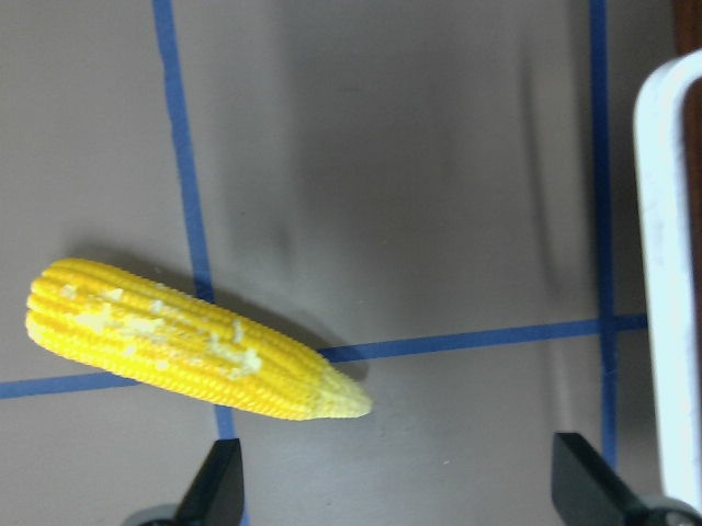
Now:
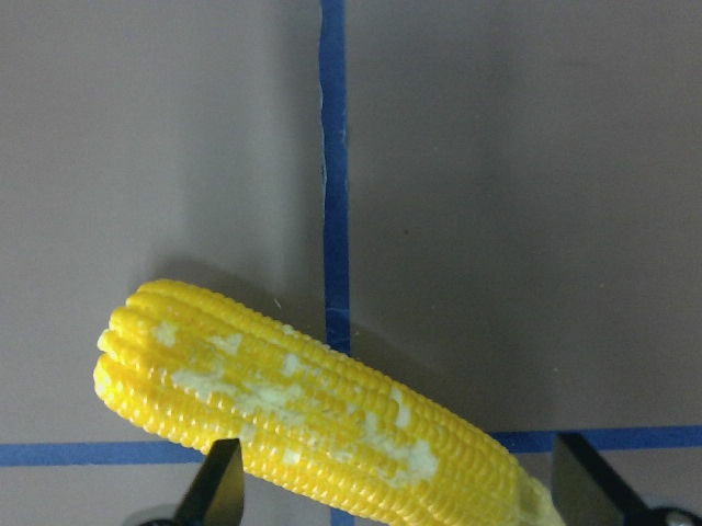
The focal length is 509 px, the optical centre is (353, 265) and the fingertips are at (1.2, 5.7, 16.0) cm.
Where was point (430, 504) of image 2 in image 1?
[258, 389]
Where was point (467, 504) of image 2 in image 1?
[284, 387]
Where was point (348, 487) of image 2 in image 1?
[202, 382]
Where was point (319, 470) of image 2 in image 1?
[181, 372]
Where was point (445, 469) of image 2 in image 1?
[267, 366]
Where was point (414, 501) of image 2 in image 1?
[247, 388]
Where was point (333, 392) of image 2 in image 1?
[187, 322]
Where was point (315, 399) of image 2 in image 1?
[174, 326]
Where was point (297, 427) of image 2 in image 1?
[162, 345]
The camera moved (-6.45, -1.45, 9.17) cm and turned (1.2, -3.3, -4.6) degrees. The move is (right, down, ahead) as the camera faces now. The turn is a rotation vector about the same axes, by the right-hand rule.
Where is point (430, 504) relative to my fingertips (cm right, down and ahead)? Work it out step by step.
Same point in image 1: (258, 389)
Lens distortion: small
Without the rotation = (258, 389) rotated by (-1.2, 3.3, 4.6) degrees = (278, 392)
Parallax in x = 278 - 430 = -152 px
Pixels from centre = 278 - 353 = -75 px
Depth = (focal length * move right - pixels from centre * move ahead) / parallax = (509 * (-6.45) - (-75) * 9.17) / (-152) = (-3283.05 - (-687.75)) / (-152) = -2595.3 / (-152) = 17.1 cm
Right of the camera = (x - centre x) * depth / focal length = (430 - 353) * 17.1 / 509 = 2.6 cm
Down from the camera = (y - centre y) * depth / focal length = (504 - 265) * 17.1 / 509 = 8.0 cm
Offset = (right, down, depth) - fingertips = (2.6, 8.0, 17.1) - (1.2, 5.7, 16.0) = (1.4, 2.3, 1.1) cm
Between the fingers? no
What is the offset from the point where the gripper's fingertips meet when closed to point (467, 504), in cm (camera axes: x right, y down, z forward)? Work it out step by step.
Same point in image 1: (284, 387)
Lens distortion: small
Without the rotation = (284, 387) rotated by (-1.2, 3.3, 4.6) degrees = (303, 393)
Parallax in x = 303 - 467 = -164 px
Pixels from centre = 303 - 353 = -50 px
Depth = (focal length * move right - pixels from centre * move ahead) / parallax = (509 * (-6.45) - (-50) * 9.17) / (-164) = (-3283.05 - (-458.5)) / (-164) = -2824.55 / (-164) = 17.2 cm
Right of the camera = (x - centre x) * depth / focal length = (467 - 353) * 17.2 / 509 = 3.9 cm
Down from the camera = (y - centre y) * depth / focal length = (504 - 265) * 17.2 / 509 = 8.1 cm
Offset = (right, down, depth) - fingertips = (3.9, 8.1, 17.2) - (1.2, 5.7, 16.0) = (2.7, 2.4, 1.2) cm
Between the fingers? no
